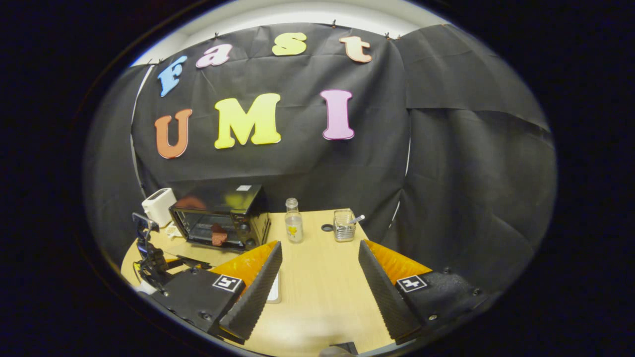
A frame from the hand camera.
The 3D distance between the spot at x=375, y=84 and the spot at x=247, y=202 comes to 92.6 centimeters.
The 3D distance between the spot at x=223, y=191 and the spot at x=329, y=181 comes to 52.8 centimeters.
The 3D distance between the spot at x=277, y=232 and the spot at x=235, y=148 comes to 52.2 centimeters.
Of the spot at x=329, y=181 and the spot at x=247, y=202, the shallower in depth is the spot at x=247, y=202.
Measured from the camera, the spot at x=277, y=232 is 59.9 centimeters away.
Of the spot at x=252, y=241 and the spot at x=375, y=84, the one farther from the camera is the spot at x=375, y=84.
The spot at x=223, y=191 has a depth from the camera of 54.5 centimeters.
